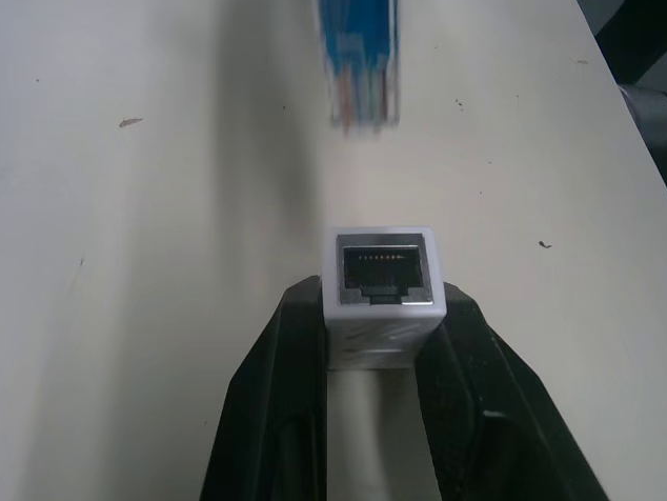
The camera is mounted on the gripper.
More than 6 inches between the camera and the spot at [187, 407]? no
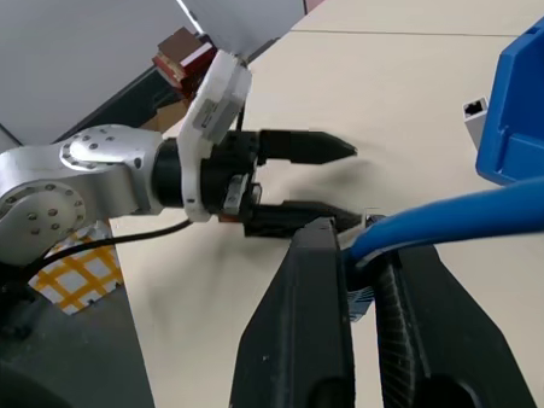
More than 37 inches between the camera and the spot at [463, 29]? no
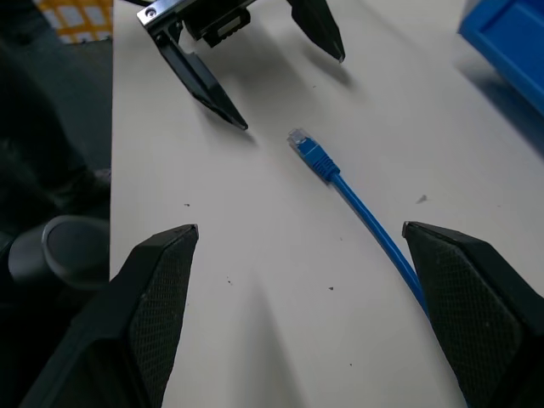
More than 20 inches between the camera and the spot at [530, 50]? no
